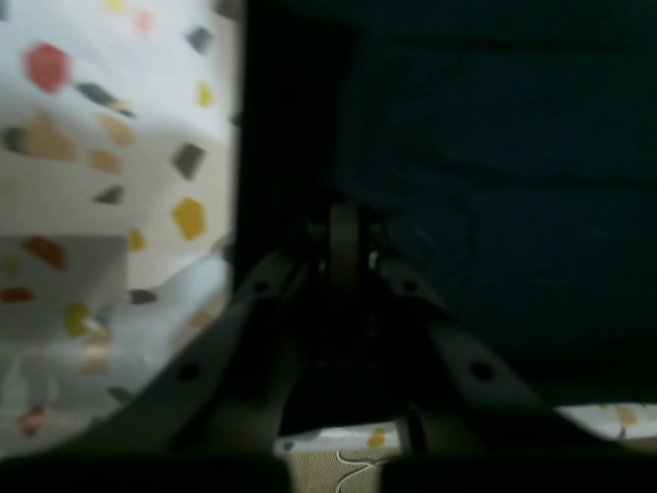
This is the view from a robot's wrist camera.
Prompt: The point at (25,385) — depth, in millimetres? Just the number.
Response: 134

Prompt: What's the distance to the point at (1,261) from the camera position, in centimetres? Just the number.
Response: 13

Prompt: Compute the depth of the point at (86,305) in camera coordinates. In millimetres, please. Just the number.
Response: 136

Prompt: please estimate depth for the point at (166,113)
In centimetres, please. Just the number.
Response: 13

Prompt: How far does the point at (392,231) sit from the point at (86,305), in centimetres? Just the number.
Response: 12

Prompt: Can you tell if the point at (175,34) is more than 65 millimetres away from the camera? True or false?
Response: True

